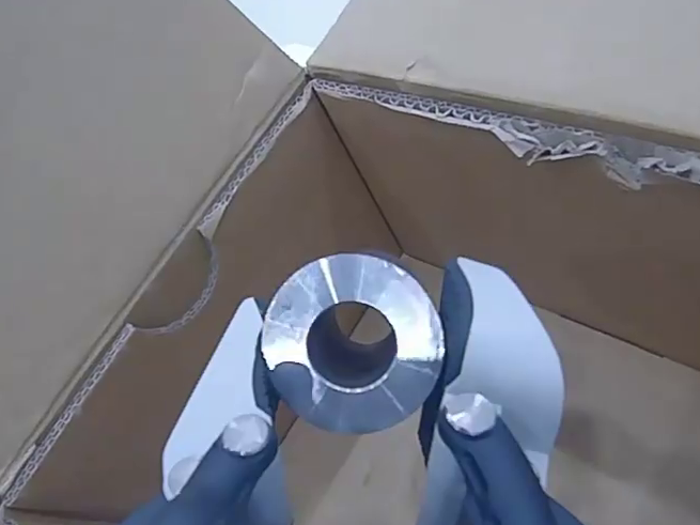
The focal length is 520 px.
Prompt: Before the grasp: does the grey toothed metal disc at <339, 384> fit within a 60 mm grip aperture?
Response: yes

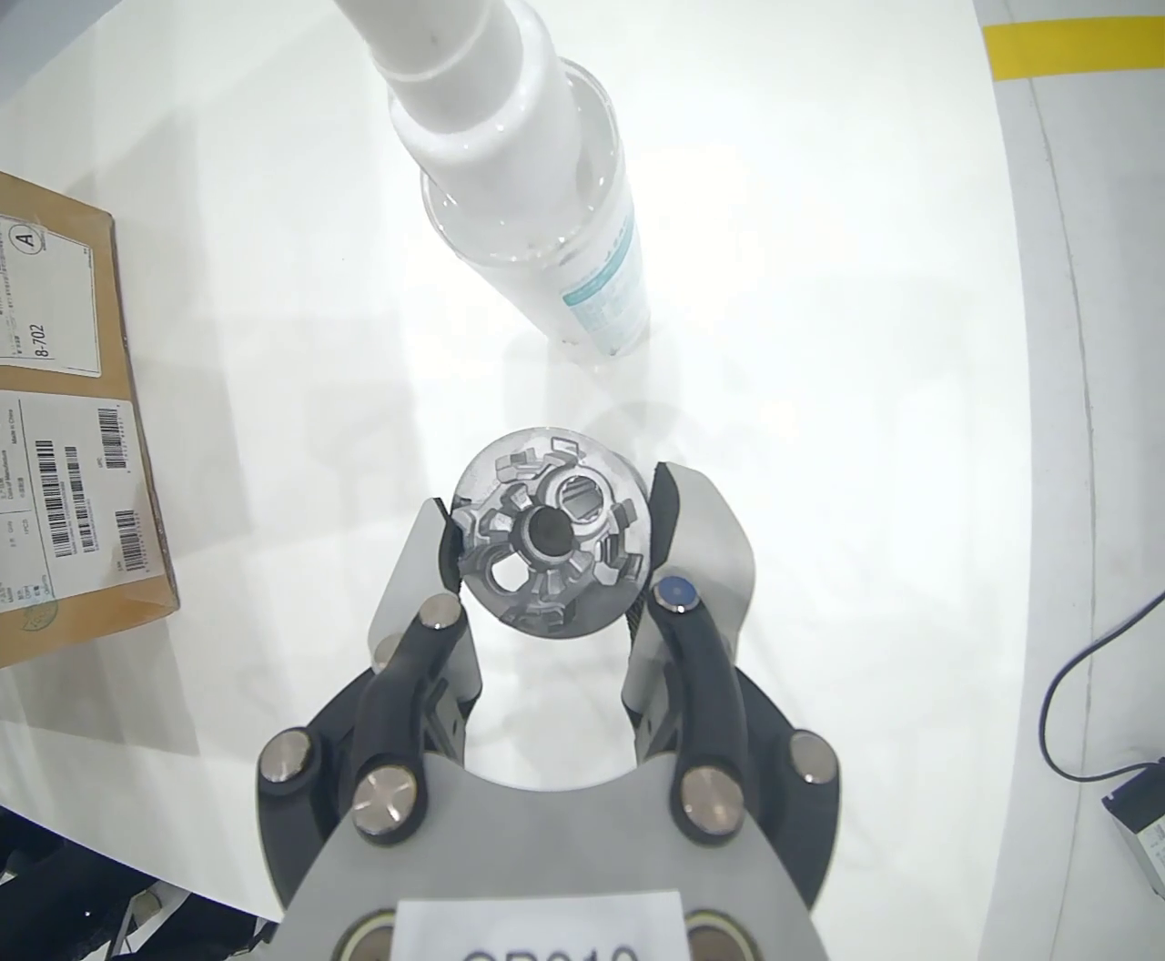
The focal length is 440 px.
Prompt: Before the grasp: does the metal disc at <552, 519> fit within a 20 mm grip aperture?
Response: no

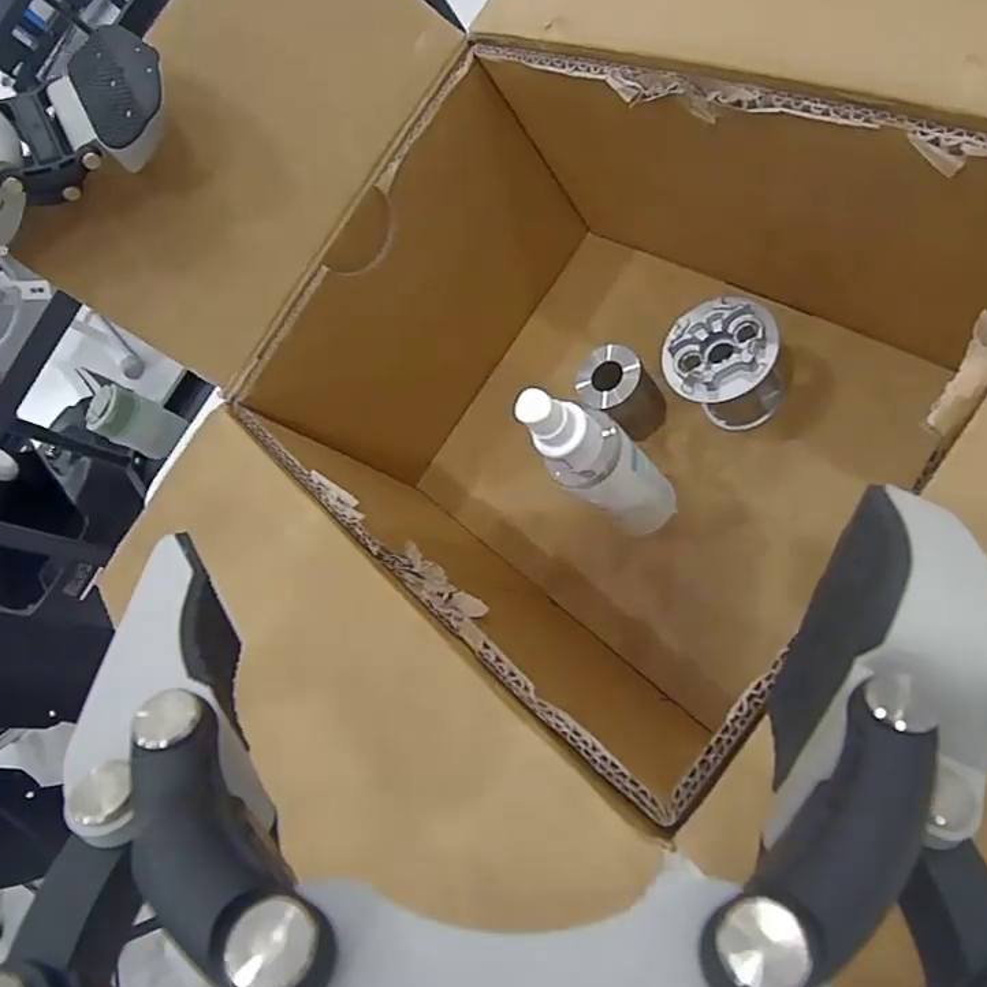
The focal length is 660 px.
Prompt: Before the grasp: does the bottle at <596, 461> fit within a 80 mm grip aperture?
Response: yes

